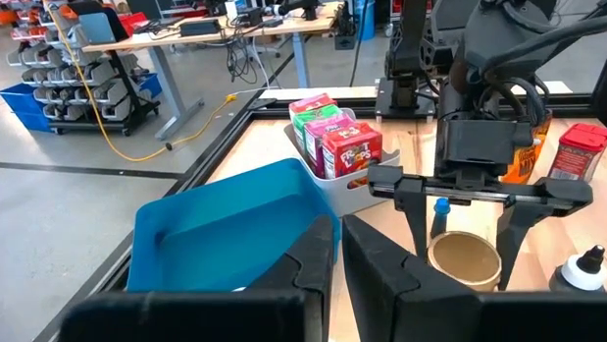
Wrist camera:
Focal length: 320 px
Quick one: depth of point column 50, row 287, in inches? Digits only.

61.7

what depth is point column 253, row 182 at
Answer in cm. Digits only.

51.6

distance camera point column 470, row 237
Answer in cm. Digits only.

28.4

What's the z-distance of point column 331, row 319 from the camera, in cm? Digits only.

35.6

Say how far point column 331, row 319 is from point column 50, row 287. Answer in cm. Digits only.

181.1

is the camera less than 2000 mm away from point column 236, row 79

No

